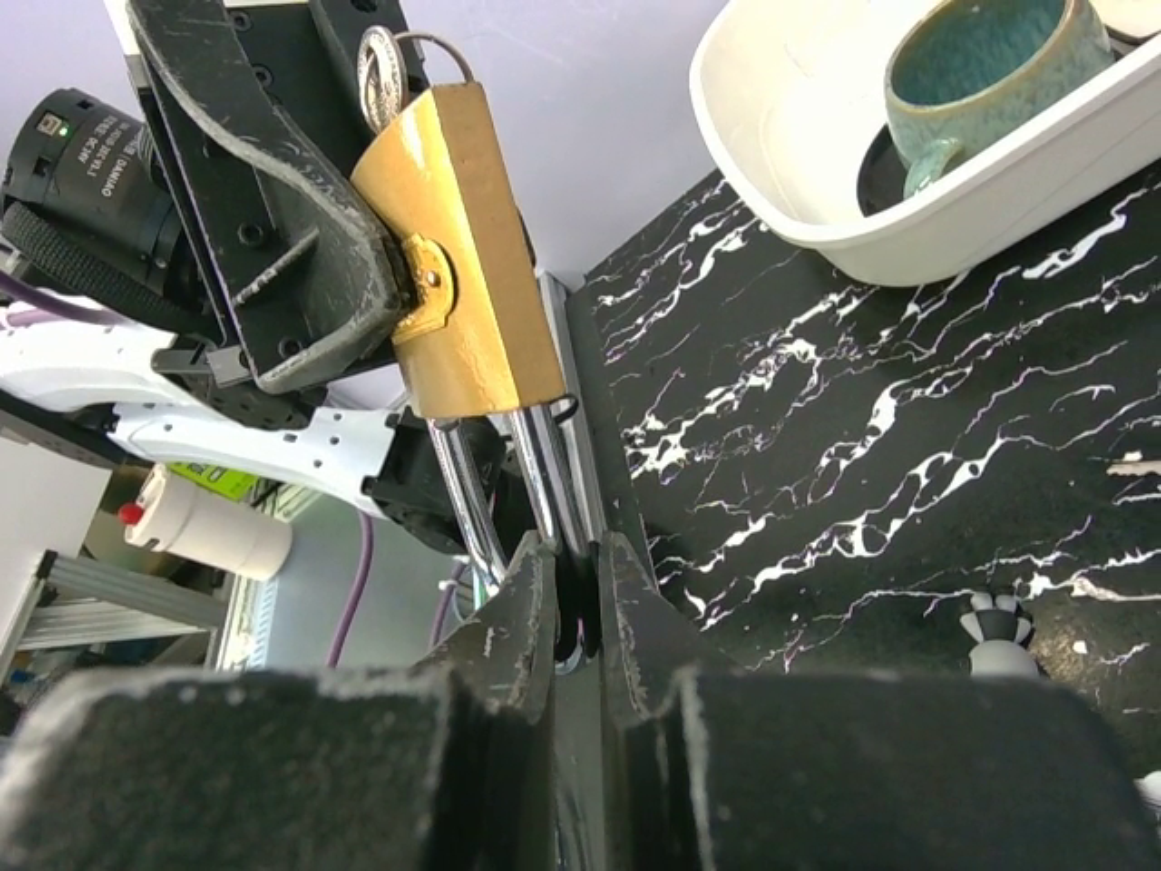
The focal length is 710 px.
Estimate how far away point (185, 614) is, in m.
2.21
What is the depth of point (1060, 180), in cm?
35.2
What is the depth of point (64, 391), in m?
0.41
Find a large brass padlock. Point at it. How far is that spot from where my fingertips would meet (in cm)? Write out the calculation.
Where the fingertips would meet: pixel (579, 536), depth ≈ 14.9 cm
Large brass padlock: pixel (474, 349), depth ≈ 11.7 cm
Ahead = object depth - fingertip depth = 11.7 - 14.9 = -3.2 cm
Right of the fingertips ≈ -1.7 cm
Down from the fingertips ≈ -3.5 cm
Straight-line distance = sqrt(ahead^2 + right^2 + down^2) = sqrt((-3.2)^2 + (-1.7)^2 + (-3.5)^2) = 5.0 cm
